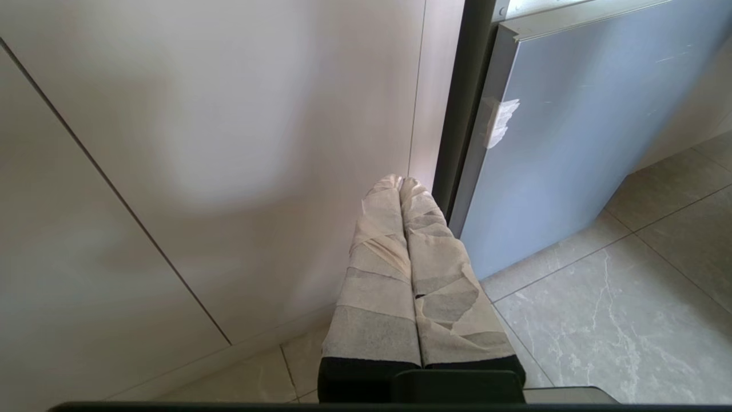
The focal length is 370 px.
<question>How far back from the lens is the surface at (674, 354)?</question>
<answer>Close to 98.4 cm.</answer>
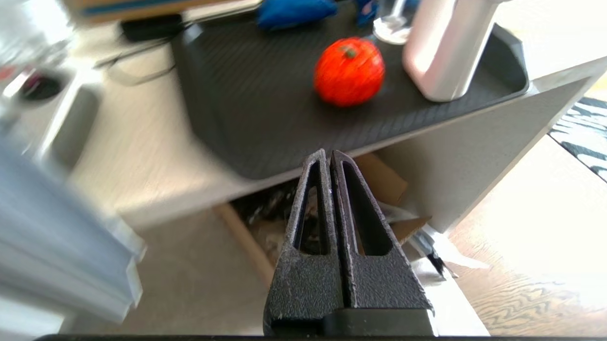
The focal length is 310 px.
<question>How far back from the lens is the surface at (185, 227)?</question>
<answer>Close to 126.7 cm.</answer>
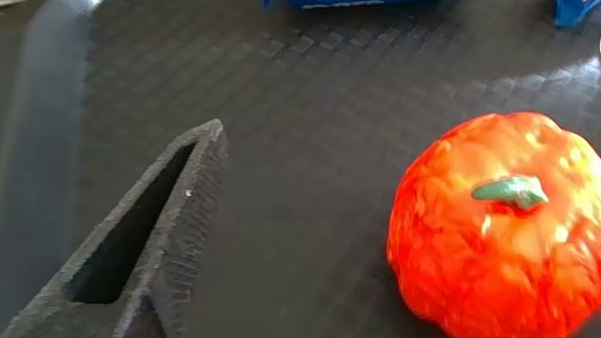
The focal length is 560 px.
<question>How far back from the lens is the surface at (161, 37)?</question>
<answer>Close to 28.7 cm.</answer>
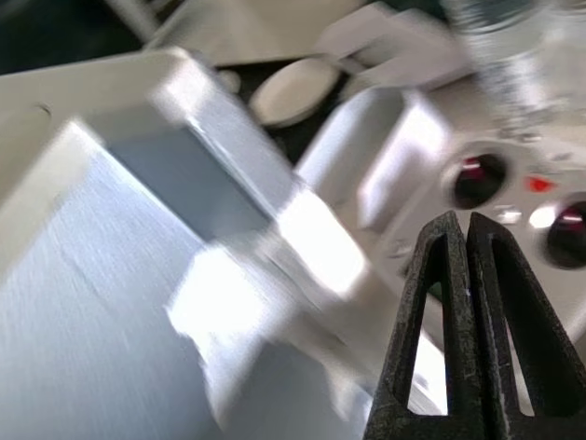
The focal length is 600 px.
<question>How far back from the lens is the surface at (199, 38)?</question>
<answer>Close to 94.4 cm.</answer>
